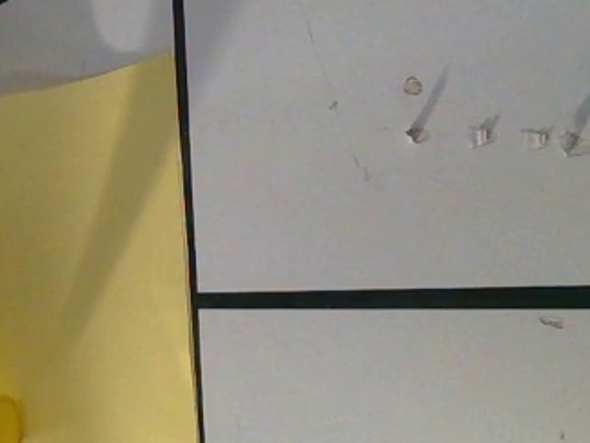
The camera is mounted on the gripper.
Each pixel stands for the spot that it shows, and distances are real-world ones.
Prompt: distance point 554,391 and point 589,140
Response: ~0.043 m.

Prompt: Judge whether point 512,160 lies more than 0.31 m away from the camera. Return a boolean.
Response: False

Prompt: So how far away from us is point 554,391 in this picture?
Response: ~0.127 m.

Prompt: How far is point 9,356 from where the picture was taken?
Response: ~0.224 m.

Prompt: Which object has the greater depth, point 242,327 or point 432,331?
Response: Point 242,327.

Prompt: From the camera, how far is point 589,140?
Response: ~0.125 m.

